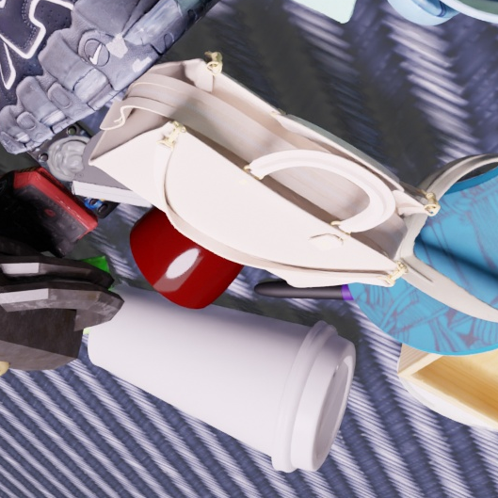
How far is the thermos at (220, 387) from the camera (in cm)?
77.9
